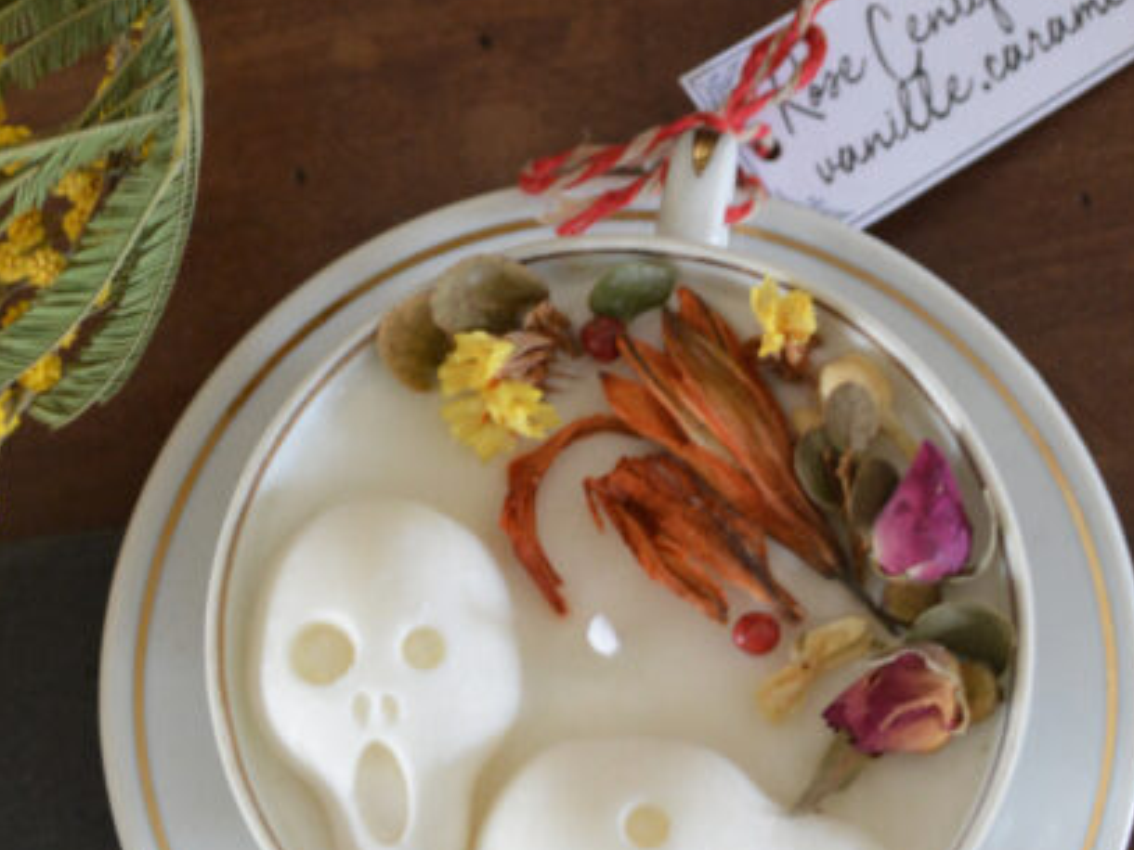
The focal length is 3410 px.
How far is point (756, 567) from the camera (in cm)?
43.1
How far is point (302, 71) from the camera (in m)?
0.494
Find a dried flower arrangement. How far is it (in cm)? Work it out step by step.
Position in the image: (728, 480)
Opposite edges: (438, 280), (1007, 681)
Size in the image = √((1007 − 438)² + (681 − 280)²) = 696 px
True size ≈ 8.8 cm
Distance = focal length × true size / size in the image = 3410 × 8.8 / 696 = 43.1 cm
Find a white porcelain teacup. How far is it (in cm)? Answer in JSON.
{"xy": [575, 712], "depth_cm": 43.0}
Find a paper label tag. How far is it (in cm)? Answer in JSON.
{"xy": [968, 37], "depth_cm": 48.5}
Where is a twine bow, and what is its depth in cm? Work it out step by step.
Position in the image: (731, 121)
Opposite edges: (550, 218), (826, 48)
Size in the image = √((826 − 550)² + (218 − 48)²) = 324 px
True size ≈ 4.3 cm
Distance = focal length × true size / size in the image = 3410 × 4.3 / 324 = 45.3 cm
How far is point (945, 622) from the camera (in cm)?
42.3
